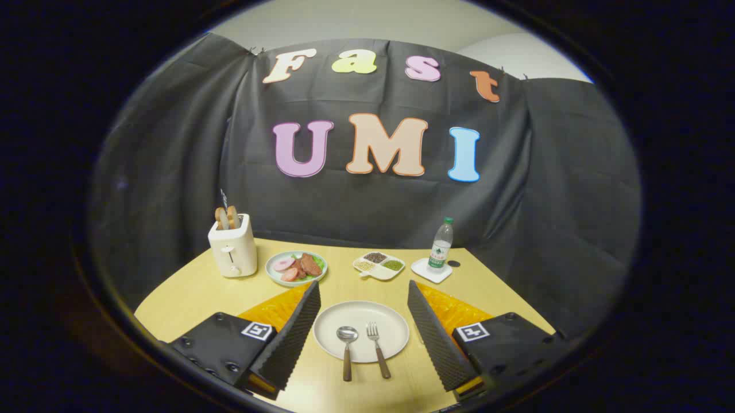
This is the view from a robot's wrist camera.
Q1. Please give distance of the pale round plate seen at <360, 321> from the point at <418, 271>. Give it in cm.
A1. Around 31.9cm.

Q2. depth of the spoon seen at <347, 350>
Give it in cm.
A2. 27.1cm or so.

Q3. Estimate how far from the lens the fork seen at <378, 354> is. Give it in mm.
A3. Around 262mm.

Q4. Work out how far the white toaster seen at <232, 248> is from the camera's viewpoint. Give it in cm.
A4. I'd say 43.6cm.

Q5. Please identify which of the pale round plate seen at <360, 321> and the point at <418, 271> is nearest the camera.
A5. Should be the pale round plate seen at <360, 321>.

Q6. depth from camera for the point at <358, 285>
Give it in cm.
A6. Estimated at 53.0cm.

